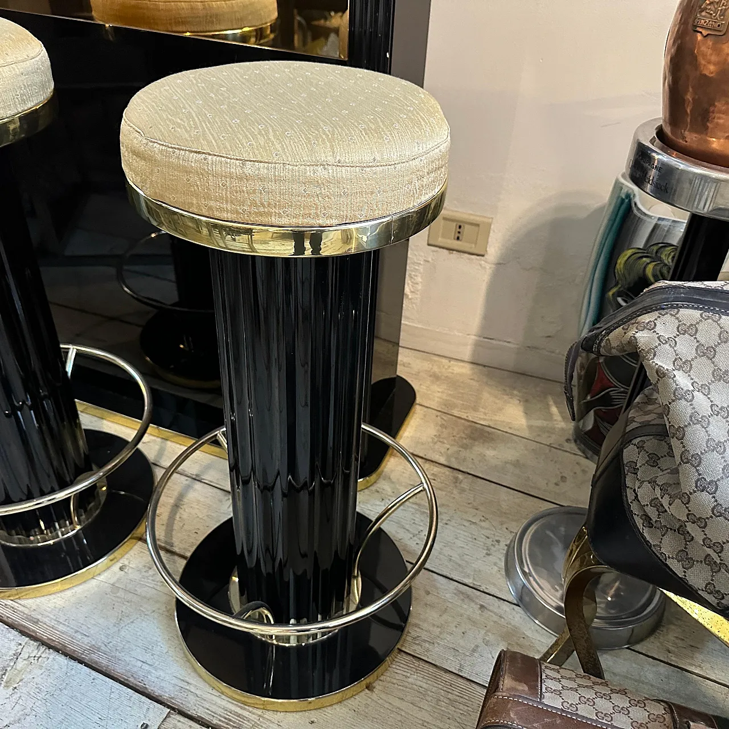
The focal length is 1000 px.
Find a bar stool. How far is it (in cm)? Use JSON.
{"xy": [291, 359], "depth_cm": 136.6}
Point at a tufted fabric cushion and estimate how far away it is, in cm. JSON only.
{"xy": [284, 143], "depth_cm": 115.3}
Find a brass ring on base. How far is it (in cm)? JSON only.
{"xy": [304, 644], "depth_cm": 173.7}
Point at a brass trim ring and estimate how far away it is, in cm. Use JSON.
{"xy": [286, 236], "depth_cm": 117.0}
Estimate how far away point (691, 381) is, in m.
1.247
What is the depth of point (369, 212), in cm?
118.1
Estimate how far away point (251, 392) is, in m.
1.423
